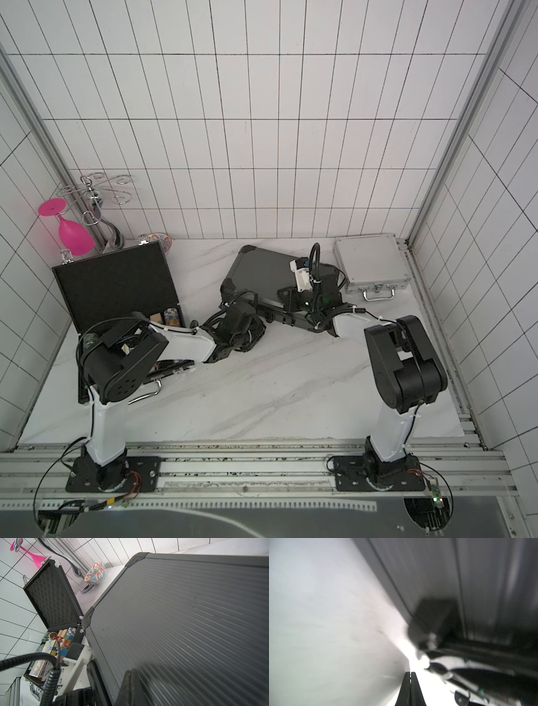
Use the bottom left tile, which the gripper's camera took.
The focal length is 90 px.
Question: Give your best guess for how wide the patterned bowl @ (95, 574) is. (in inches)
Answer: 4.0

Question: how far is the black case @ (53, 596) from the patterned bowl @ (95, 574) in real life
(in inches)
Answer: 8.1

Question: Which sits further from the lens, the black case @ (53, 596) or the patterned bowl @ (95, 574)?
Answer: patterned bowl

